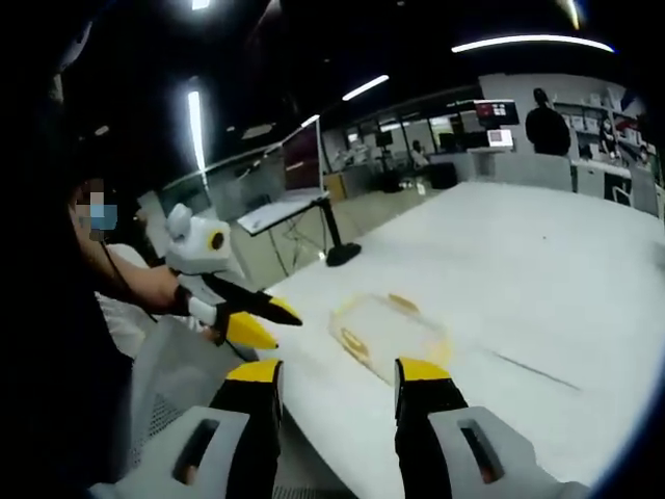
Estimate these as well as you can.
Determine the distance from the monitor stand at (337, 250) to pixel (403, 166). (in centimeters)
My estimate is 504.8 centimeters.
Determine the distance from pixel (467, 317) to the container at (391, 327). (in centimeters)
My estimate is 11.5 centimeters.
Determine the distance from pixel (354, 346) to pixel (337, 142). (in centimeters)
My estimate is 572.1 centimeters.
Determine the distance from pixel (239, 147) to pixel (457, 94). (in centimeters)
My estimate is 525.4 centimeters.
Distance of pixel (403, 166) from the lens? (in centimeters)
Maybe 481.9 centimeters.
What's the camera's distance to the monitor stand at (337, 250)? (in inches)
Somewhere near 21.9 inches.
